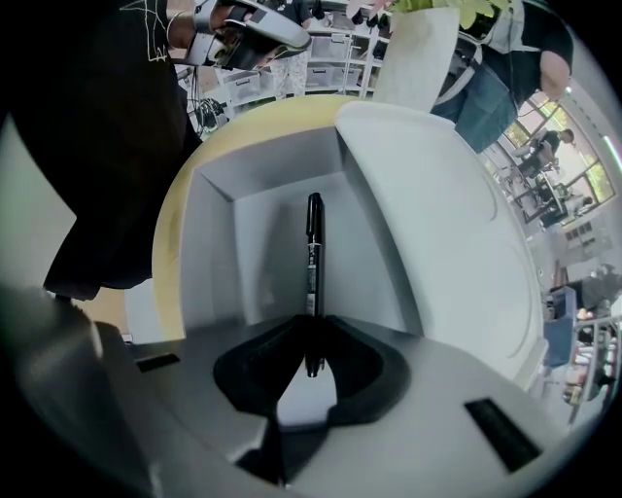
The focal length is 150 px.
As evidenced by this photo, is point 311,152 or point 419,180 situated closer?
point 419,180

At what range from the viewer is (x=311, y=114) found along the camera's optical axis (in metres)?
0.221

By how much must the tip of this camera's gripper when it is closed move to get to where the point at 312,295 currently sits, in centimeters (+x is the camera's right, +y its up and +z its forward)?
(0.4, 1.1, 1.5)

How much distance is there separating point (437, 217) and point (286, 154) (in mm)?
121

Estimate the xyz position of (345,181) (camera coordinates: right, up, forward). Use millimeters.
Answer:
(31, 68, 145)

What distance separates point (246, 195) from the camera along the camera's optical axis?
14.2cm

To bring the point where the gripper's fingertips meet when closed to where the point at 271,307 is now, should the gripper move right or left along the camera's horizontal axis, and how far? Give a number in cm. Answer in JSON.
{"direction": "left", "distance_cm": 3.0}

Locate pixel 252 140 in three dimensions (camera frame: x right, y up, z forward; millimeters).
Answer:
(-101, 168, 192)

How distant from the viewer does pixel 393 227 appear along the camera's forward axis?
67mm

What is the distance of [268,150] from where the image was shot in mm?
104

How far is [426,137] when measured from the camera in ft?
0.278

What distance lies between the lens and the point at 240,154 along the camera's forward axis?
9.9 centimetres

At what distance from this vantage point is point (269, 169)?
4.85 inches

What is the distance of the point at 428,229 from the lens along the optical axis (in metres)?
0.064

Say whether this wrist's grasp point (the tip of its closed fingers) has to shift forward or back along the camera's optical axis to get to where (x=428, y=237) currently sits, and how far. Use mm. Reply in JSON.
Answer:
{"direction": "back", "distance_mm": 44}

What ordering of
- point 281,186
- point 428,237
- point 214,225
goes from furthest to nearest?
1. point 281,186
2. point 214,225
3. point 428,237

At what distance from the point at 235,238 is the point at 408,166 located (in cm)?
15.2

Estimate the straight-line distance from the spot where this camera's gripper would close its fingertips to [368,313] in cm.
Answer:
5.0

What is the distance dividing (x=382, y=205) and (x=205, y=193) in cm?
13.8

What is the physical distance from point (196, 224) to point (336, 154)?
0.440ft

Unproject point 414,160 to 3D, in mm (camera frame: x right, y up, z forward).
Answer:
(65, 56, 78)

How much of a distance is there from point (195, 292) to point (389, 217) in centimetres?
12.1

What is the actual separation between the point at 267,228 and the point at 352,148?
3.82 inches

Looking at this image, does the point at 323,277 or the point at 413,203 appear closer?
the point at 413,203

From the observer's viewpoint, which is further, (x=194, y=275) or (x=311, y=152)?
(x=311, y=152)

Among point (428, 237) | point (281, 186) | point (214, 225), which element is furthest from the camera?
point (281, 186)

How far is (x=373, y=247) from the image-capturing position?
12.5 cm
